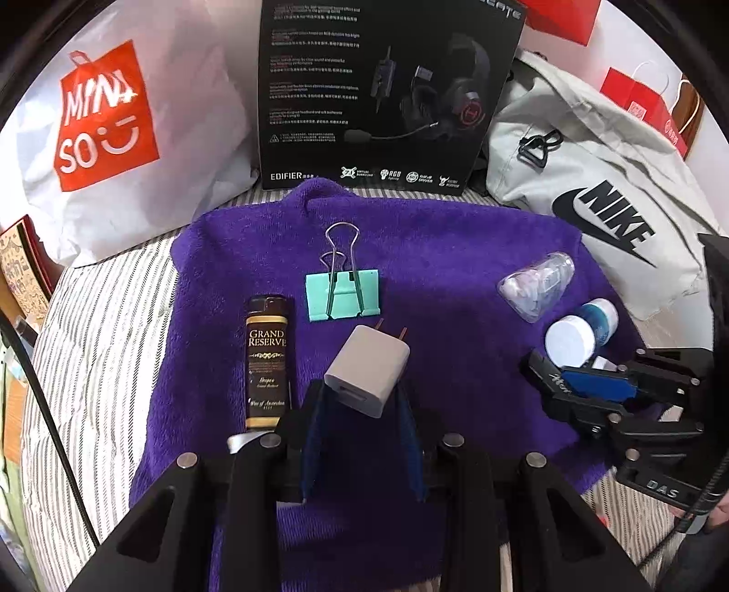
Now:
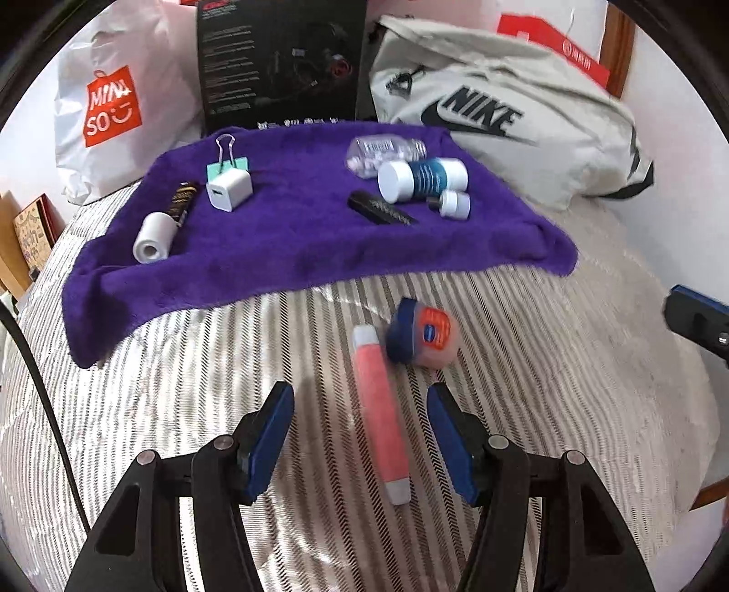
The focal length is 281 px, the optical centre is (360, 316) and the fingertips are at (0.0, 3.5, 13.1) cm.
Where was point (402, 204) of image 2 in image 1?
[571, 370]
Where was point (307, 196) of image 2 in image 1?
[467, 354]
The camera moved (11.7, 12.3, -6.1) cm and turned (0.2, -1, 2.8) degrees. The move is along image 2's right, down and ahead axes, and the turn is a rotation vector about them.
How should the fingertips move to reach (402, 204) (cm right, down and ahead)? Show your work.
In image 1: (571, 370)
Lens distortion: too large to triangulate
Estimated depth ≈ 21.7 cm
Right of the camera ≈ 3.4 cm
Down from the camera ≈ -9.3 cm
From the fingertips = (right, down, depth) − fingertips = (3.4, -9.3, 21.7) − (0.0, 3.5, 13.1) = (3.4, -12.8, 8.6) cm
Would closing now pinch that exact spot? no
